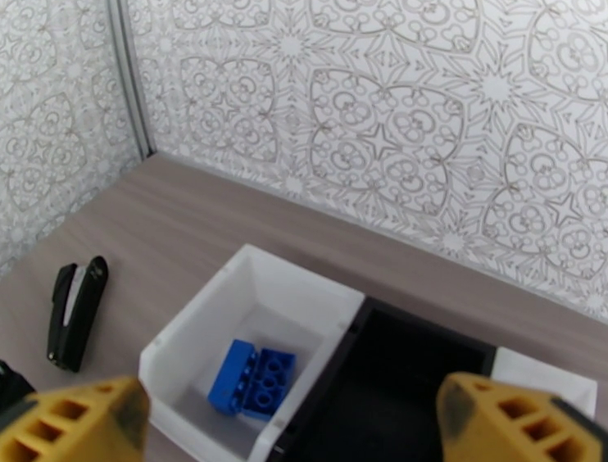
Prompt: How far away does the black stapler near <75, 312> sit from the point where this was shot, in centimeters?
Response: Maybe 30.8 centimeters.

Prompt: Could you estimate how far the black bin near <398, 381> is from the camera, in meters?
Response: That's 0.288 meters.

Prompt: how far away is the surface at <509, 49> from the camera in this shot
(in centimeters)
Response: Estimated at 24.4 centimeters.

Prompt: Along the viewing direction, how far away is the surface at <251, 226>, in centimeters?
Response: Around 45.5 centimeters.

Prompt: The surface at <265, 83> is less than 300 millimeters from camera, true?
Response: No.

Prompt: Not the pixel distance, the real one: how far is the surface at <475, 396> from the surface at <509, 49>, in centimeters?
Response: ~31.6 centimeters

